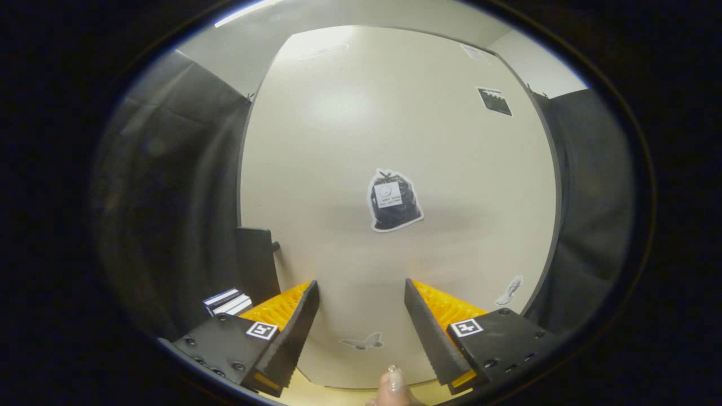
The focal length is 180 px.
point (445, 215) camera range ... 16 cm.
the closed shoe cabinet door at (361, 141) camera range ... 17 cm.
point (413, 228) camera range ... 16 cm.
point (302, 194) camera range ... 17 cm.
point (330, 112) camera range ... 17 cm.
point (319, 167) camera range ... 17 cm.
